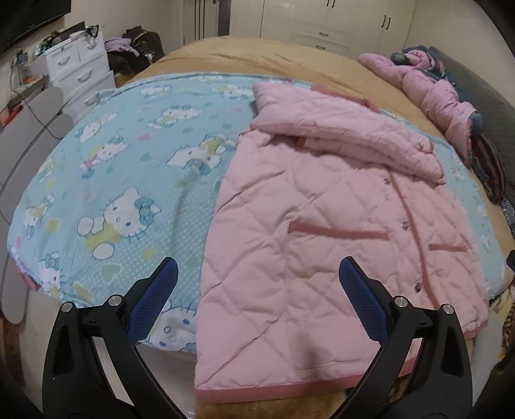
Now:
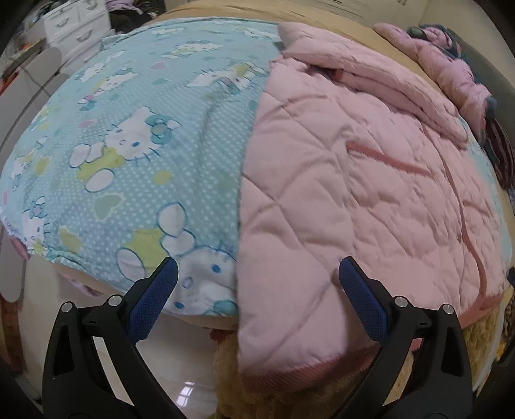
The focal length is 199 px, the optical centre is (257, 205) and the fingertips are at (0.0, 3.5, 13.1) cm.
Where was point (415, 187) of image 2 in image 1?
[359, 253]
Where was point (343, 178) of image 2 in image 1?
[281, 257]
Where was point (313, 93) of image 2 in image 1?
[268, 174]
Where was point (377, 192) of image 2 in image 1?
[312, 266]
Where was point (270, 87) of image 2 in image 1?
[230, 172]
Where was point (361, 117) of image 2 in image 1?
[310, 192]
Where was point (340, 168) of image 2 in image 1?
[278, 249]
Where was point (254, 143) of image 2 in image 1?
[212, 232]
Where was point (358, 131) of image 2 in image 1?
[303, 209]
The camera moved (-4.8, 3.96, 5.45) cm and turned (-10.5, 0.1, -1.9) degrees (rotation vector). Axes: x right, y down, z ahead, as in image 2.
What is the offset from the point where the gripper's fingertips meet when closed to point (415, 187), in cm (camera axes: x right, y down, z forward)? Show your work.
Match in image 1: (359, 253)
Lens distortion: too large to triangulate
Depth by eye ≈ 15.9 cm
Right of the camera ≈ 16.6 cm
Down from the camera ≈ -1.9 cm
Offset = (right, down, depth) - fingertips = (16.6, -1.9, 15.9) - (0.0, 3.5, 13.1) = (16.6, -5.4, 2.8) cm
If I closed now, would that point be between the fingertips? no
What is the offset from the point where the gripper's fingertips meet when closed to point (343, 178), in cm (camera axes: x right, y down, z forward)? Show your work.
Match in image 1: (281, 257)
Lens distortion: too large to triangulate
Depth by eye ≈ 14.5 cm
Right of the camera ≈ 6.8 cm
Down from the camera ≈ -2.1 cm
Offset = (right, down, depth) - fingertips = (6.8, -2.1, 14.5) - (0.0, 3.5, 13.1) = (6.8, -5.6, 1.4) cm
If I closed now, would that point be between the fingertips? no
